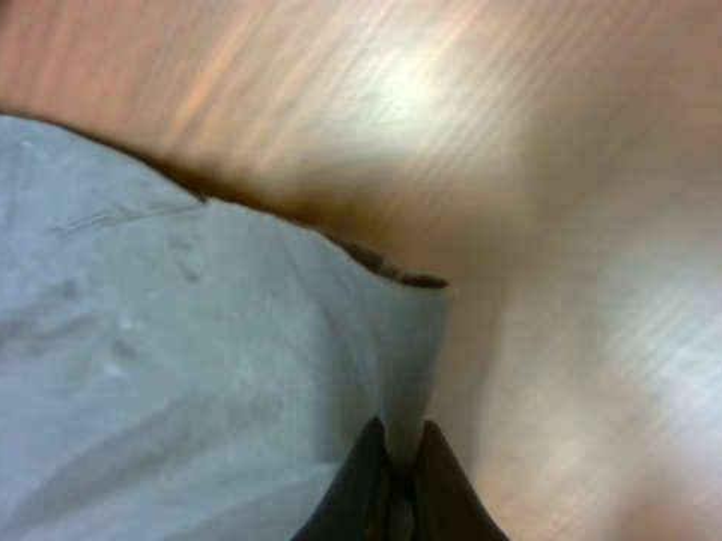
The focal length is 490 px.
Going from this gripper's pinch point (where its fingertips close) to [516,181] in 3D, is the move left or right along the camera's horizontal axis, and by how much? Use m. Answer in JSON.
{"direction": "right", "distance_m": 0.048}

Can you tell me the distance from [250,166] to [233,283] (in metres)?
0.049

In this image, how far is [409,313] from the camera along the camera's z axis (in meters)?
0.194

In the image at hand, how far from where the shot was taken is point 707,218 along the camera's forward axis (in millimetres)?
156

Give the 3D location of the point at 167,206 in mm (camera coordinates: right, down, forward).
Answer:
(-78, -26, 205)

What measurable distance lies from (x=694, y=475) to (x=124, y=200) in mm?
257

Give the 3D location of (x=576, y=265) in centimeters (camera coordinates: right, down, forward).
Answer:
(7.9, -0.2, 17.2)

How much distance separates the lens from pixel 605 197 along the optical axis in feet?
0.535

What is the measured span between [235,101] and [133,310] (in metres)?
0.105

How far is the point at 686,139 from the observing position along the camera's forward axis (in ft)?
0.496

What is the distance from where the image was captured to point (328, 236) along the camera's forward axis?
0.635 feet

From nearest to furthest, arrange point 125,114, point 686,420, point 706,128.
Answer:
point 706,128 → point 686,420 → point 125,114

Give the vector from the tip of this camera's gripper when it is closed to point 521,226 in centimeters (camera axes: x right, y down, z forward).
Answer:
(5.1, -5.1, 7.9)

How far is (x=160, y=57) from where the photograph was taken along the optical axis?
0.190m

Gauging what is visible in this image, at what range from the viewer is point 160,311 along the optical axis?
222mm

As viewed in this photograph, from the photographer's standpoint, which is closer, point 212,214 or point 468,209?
point 468,209

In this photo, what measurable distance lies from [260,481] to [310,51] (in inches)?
7.55

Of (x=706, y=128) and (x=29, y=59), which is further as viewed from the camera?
(x=29, y=59)

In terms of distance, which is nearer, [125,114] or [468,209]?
[468,209]

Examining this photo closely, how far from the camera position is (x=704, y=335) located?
167 millimetres

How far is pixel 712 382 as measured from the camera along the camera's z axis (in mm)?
171

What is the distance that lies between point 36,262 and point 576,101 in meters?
0.236

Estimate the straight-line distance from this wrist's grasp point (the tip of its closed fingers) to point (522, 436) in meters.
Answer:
0.124

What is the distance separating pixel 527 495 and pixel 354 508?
17.6 cm

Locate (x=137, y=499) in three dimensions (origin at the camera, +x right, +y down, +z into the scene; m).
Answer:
(-0.116, 0.120, 0.263)

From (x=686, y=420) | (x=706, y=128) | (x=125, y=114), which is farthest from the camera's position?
(x=125, y=114)

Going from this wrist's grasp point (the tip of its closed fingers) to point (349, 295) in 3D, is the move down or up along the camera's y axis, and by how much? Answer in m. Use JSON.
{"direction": "up", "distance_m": 0.025}
